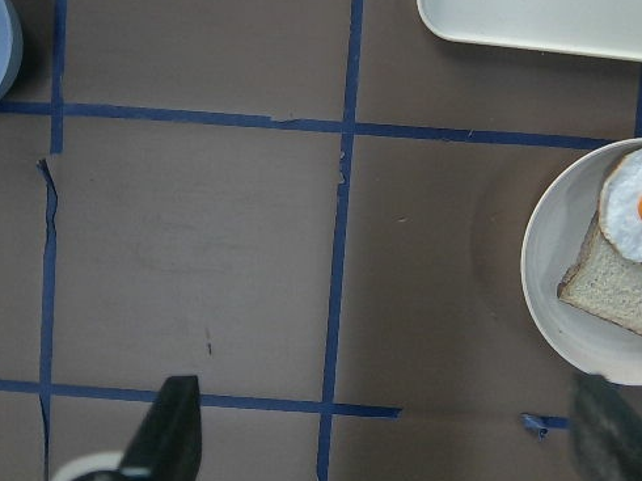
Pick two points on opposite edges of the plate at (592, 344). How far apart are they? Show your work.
True size ≈ 19.8 cm
Edges: (634, 139), (634, 384)
Size in pixels = 384 - 139 = 245 px
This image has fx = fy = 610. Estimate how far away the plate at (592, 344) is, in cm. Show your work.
Distance from the camera = focal length · true size / size in pixels = 610 · 19.8 / 245 = 49.3 cm
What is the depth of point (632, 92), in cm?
49.9
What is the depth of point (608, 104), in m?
0.499
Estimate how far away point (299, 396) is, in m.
0.517
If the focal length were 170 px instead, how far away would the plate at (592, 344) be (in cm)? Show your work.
Distance from the camera = focal length · true size / size in pixels = 170 · 19.8 / 245 = 13.7 cm
